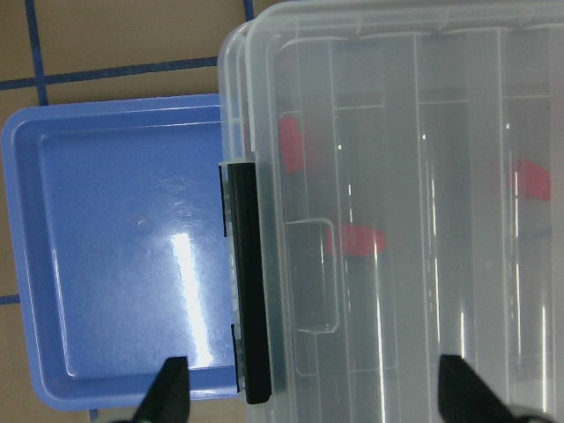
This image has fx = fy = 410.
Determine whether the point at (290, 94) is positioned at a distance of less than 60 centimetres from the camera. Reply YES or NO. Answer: YES
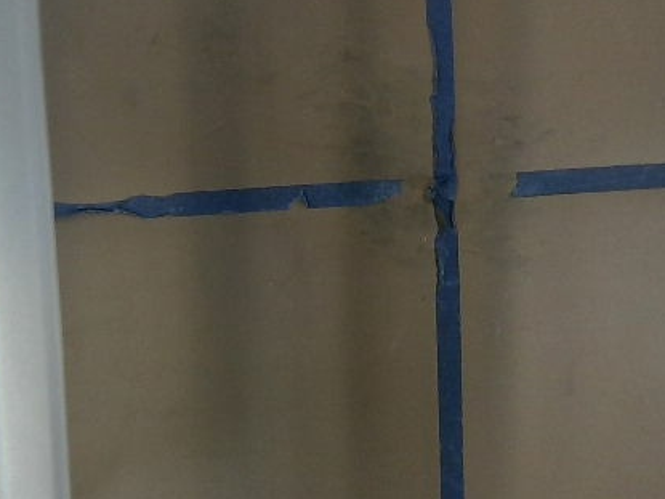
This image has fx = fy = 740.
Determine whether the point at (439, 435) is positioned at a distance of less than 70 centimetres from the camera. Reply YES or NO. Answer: YES
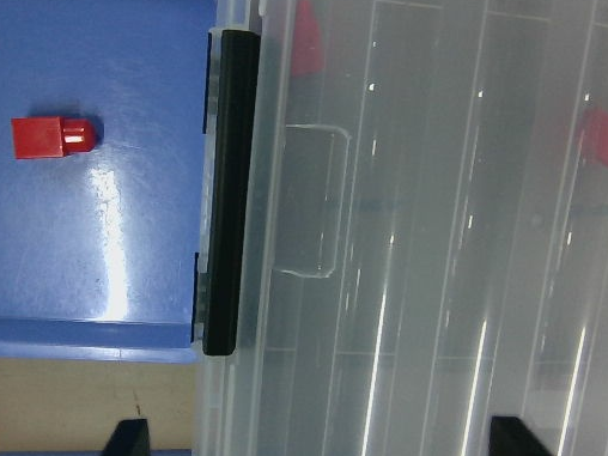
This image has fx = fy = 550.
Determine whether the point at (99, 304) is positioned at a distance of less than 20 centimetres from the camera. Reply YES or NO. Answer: NO
